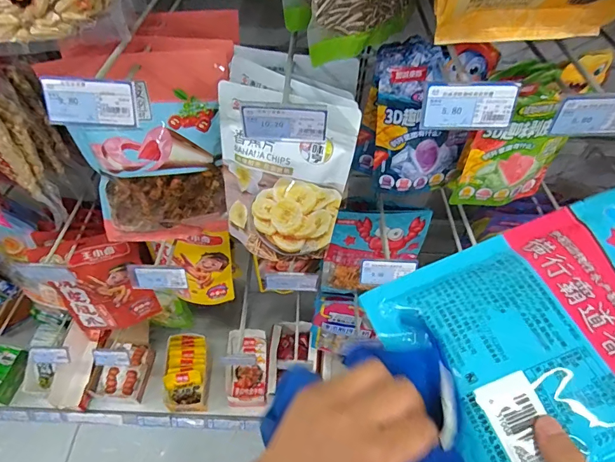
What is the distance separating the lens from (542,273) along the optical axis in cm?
28.8

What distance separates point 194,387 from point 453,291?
106.4 centimetres

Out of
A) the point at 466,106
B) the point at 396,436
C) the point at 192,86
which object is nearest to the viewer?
the point at 396,436

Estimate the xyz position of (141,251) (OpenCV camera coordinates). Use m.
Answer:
(-0.308, 0.038, 0.753)

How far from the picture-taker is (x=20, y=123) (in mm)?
506

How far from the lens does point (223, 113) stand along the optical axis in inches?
18.42

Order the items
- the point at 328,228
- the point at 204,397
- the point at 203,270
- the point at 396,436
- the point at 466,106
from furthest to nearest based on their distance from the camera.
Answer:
the point at 204,397
the point at 203,270
the point at 328,228
the point at 466,106
the point at 396,436

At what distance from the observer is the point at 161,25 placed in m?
0.535

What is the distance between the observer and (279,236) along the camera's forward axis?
538 mm

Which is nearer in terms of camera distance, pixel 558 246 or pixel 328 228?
pixel 558 246

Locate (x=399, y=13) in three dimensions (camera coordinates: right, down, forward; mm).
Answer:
(95, -222, 415)

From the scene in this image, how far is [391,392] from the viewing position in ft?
0.793

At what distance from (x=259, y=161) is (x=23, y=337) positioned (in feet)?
3.978

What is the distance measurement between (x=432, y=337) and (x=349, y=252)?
48.0 centimetres

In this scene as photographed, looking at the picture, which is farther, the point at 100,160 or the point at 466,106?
the point at 100,160

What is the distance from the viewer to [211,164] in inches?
22.26

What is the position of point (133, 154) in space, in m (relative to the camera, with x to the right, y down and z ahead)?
(-0.225, -0.098, 0.523)

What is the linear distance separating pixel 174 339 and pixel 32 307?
1.490 feet

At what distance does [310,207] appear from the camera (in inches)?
20.03

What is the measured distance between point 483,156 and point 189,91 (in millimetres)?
371

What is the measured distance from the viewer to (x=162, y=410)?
118.7cm

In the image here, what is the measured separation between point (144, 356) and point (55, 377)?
9.90 inches

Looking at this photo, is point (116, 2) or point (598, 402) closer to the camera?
point (598, 402)
